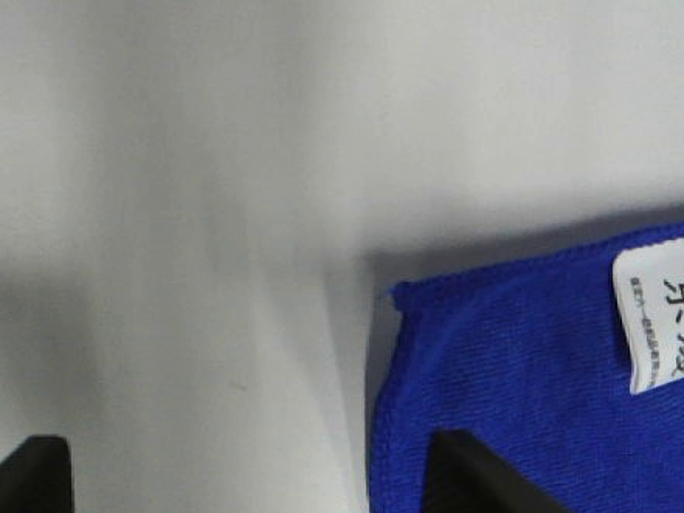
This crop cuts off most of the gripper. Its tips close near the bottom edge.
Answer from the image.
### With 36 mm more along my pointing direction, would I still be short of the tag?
yes

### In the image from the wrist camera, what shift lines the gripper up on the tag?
right: 91 mm, up: 15 mm

